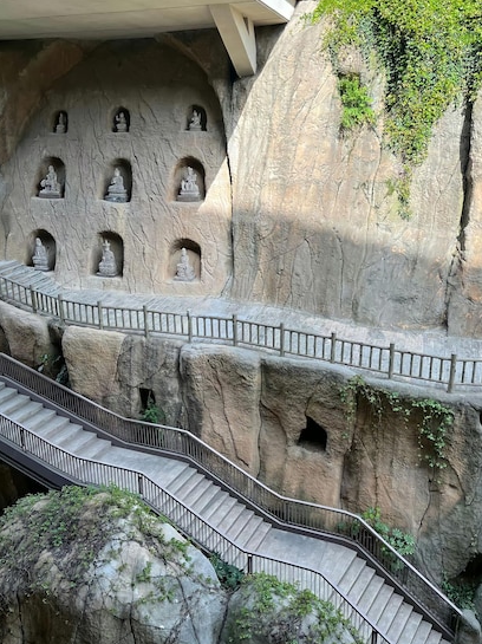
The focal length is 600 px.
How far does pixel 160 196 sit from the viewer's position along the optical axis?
1689 centimetres

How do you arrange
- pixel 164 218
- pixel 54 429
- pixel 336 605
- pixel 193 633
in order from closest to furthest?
pixel 193 633, pixel 336 605, pixel 54 429, pixel 164 218

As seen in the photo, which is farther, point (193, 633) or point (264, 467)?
point (264, 467)

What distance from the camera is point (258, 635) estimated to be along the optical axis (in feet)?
30.1

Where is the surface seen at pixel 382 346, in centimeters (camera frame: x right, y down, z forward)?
(306, 54, 1309)

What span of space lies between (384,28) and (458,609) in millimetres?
13010

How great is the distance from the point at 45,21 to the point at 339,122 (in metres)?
7.27

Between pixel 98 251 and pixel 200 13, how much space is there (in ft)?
24.0

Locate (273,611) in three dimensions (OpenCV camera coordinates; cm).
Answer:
(50, 446, 938)

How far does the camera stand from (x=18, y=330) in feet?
49.6

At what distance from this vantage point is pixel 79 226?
57.7ft

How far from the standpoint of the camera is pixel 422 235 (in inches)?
555

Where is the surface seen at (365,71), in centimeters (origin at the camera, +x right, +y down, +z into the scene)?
(303, -609, 1451)

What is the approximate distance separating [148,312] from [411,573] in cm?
845

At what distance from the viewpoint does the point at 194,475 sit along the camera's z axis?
1340 cm

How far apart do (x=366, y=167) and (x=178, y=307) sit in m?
5.92

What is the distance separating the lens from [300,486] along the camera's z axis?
13.7 m

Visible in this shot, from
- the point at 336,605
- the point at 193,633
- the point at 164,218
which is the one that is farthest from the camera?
the point at 164,218

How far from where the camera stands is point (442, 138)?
13931mm

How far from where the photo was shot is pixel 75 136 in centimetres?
1785

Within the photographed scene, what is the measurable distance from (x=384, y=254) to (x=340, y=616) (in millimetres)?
8060

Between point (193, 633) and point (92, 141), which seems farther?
point (92, 141)

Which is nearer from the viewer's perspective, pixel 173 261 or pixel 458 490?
pixel 458 490
